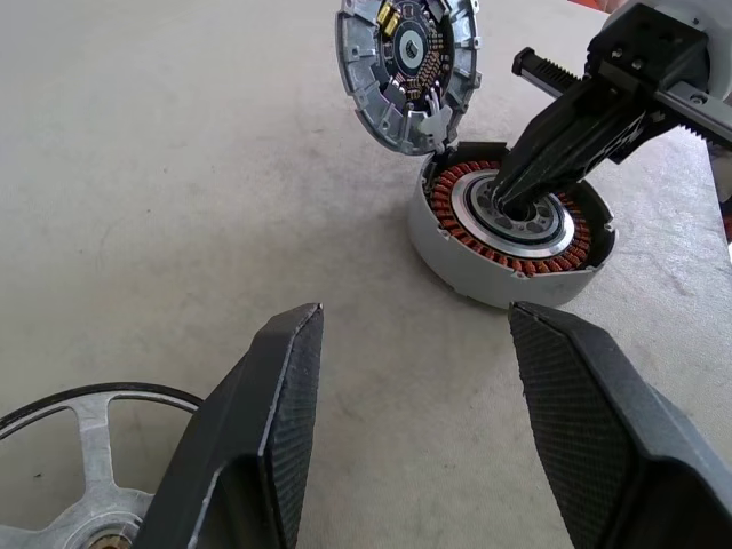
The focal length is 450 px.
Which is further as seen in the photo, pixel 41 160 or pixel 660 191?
pixel 660 191

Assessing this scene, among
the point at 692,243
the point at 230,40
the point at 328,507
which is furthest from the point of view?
the point at 230,40

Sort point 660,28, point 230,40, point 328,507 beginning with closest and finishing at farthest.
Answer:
point 328,507 → point 660,28 → point 230,40

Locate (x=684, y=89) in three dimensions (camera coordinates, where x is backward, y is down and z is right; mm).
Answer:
(-185, -78, 132)

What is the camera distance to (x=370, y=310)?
19.2cm

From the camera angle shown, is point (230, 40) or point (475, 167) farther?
point (230, 40)

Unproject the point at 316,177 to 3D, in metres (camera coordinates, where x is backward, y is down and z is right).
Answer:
(-0.243, -0.053, -0.027)

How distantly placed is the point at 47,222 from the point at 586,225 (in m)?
0.246

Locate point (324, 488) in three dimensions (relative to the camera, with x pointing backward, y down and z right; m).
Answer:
(-0.143, 0.068, -0.014)

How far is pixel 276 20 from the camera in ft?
1.192

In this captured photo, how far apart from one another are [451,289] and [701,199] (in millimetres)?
204

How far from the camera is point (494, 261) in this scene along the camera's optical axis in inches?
7.64

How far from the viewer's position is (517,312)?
101 mm

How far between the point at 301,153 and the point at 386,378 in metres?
0.142

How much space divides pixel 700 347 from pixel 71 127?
33.5 cm

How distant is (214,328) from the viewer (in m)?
0.174

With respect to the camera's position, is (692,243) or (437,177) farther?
(692,243)

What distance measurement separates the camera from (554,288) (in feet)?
0.616

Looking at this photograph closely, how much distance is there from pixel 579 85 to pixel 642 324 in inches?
4.58

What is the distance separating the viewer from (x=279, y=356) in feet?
0.245

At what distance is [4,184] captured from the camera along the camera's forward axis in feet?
0.670

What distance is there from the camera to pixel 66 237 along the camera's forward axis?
0.625ft

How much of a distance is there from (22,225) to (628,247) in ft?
0.976
